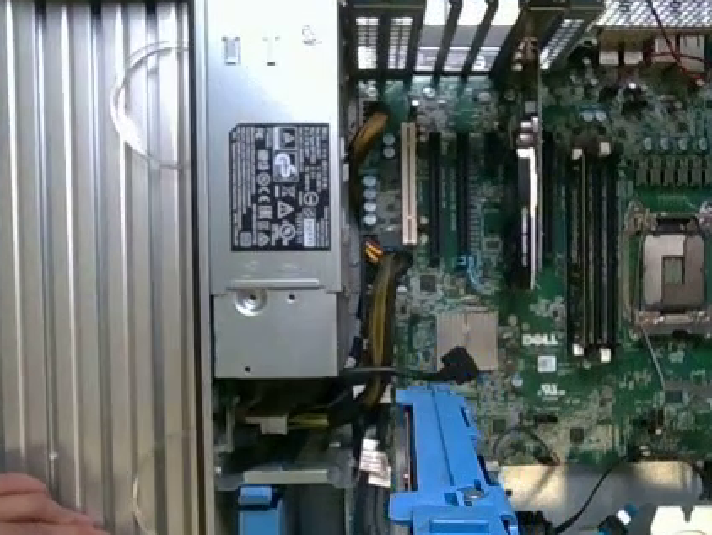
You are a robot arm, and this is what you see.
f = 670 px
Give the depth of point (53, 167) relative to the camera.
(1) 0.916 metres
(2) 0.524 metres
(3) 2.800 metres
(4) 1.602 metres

(2) 0.524 metres

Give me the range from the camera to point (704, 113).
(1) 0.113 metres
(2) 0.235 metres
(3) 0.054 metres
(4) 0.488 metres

(4) 0.488 metres

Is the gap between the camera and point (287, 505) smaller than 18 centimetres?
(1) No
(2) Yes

(1) No

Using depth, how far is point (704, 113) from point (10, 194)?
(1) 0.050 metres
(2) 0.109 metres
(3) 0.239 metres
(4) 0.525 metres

(4) 0.525 metres

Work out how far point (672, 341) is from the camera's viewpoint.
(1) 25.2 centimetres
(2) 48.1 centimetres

(2) 48.1 centimetres

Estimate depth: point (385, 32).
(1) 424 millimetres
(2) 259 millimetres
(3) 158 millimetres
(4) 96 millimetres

(1) 424 millimetres

